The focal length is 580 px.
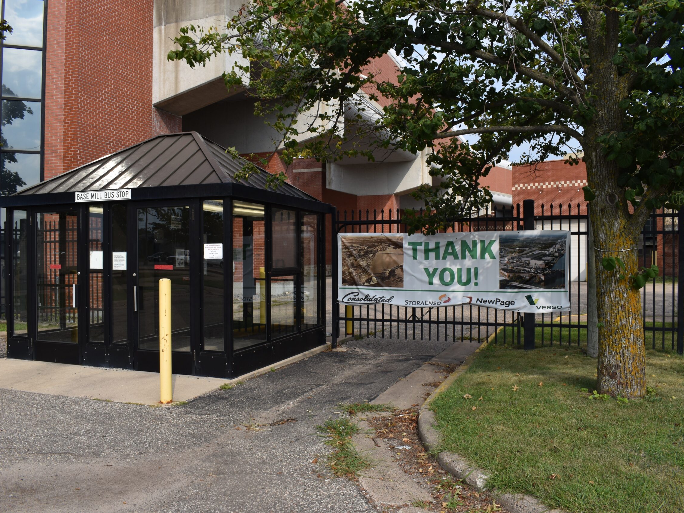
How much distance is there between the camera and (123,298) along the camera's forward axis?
27.8 ft

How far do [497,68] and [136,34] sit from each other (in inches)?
564

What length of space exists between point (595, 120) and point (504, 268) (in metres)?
3.75

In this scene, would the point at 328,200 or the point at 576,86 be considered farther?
the point at 328,200

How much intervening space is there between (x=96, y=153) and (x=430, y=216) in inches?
459

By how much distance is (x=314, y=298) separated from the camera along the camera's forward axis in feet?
33.6

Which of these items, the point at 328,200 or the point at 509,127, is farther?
the point at 328,200

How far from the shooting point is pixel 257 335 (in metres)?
8.76

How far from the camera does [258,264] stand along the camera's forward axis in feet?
29.4

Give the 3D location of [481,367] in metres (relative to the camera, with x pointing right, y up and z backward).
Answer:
(2.01, -1.61, -8.37)

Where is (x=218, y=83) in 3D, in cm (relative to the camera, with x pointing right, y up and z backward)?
(-388, 542, -1805)

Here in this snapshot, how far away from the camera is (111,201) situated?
27.6 feet

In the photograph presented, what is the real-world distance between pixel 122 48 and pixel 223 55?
2990 millimetres

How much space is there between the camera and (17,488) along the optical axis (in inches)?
176

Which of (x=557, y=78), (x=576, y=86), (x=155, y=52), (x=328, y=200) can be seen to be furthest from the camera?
(x=328, y=200)

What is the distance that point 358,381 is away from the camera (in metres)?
8.17

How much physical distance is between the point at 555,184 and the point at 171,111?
2657 cm

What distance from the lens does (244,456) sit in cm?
520

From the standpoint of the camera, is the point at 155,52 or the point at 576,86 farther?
the point at 155,52

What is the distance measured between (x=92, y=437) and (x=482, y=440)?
12.2ft

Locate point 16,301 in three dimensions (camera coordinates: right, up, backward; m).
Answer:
(-5.34, -0.74, -9.46)

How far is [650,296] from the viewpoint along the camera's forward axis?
24.1 metres

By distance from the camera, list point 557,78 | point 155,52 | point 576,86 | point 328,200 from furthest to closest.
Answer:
point 328,200
point 155,52
point 557,78
point 576,86
